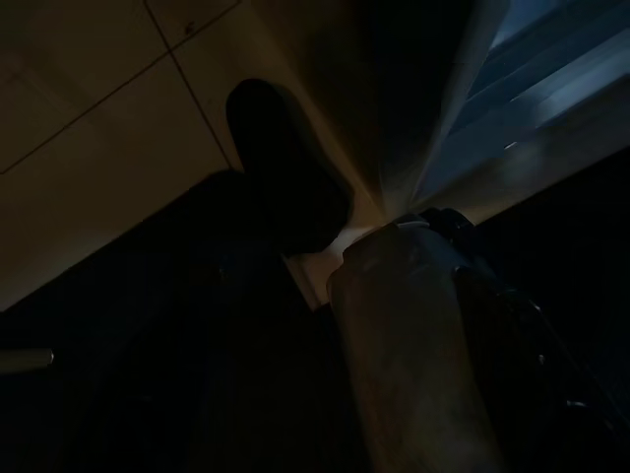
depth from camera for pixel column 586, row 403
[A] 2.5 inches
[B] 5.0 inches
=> [A] 2.5 inches
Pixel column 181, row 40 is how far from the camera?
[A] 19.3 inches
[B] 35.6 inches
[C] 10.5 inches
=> [A] 19.3 inches
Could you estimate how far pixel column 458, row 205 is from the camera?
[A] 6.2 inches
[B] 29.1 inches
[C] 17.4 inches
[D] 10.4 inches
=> [C] 17.4 inches
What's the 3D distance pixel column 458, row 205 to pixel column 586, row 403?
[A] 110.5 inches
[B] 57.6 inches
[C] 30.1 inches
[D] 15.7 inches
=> [D] 15.7 inches
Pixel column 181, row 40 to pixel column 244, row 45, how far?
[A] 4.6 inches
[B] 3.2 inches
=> [B] 3.2 inches
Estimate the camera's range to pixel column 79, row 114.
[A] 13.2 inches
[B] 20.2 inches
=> [B] 20.2 inches
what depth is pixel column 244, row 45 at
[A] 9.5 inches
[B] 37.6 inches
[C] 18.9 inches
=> [C] 18.9 inches
